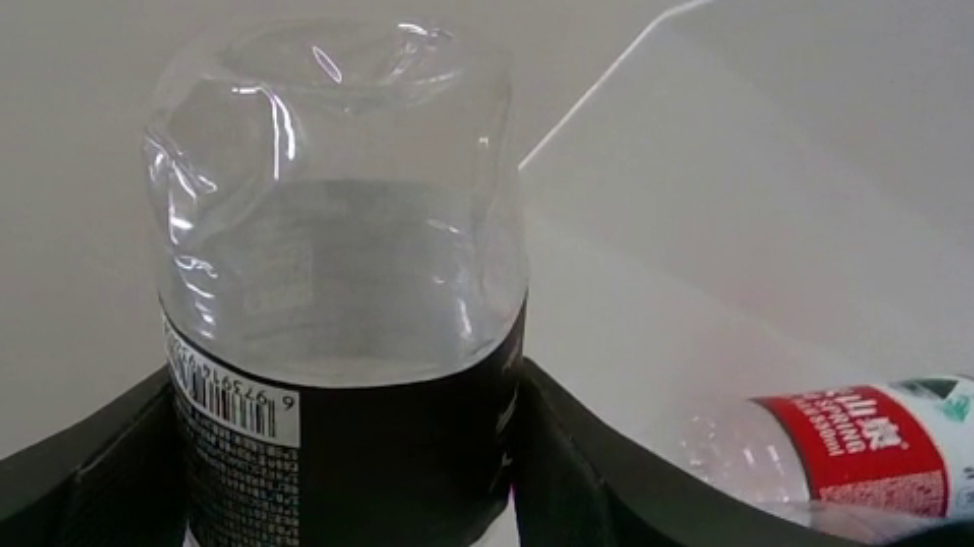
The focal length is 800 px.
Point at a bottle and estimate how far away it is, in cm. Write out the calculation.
Pixel: (356, 476)
Edge pixels: (173, 378), (519, 346)
Apparent size = √((519 − 173)² + (378 − 346)²) = 347 px
Physical size ≈ 5.4 cm
Distance from the camera = focal length × physical size ÷ apparent size = 800 × 5.4 ÷ 347 = 12.4 cm
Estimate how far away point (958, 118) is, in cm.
22.3
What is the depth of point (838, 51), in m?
0.23
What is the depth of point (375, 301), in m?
0.12
